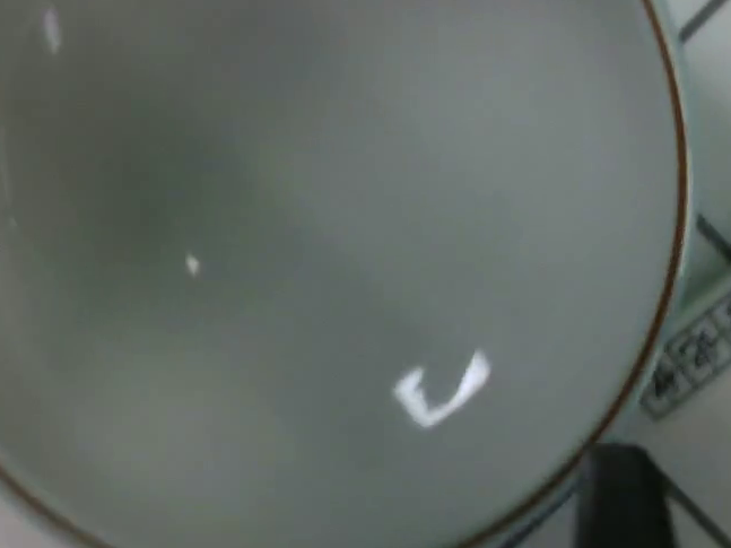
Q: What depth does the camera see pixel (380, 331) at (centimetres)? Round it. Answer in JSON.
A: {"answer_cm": 21}
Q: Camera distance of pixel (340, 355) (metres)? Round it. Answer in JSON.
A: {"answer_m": 0.21}
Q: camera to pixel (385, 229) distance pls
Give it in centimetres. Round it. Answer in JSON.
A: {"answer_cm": 21}
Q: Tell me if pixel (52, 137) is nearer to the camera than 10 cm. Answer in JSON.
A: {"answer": false}
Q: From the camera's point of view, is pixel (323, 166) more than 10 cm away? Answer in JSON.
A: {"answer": true}
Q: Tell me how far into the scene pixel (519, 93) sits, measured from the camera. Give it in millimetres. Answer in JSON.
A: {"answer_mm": 200}
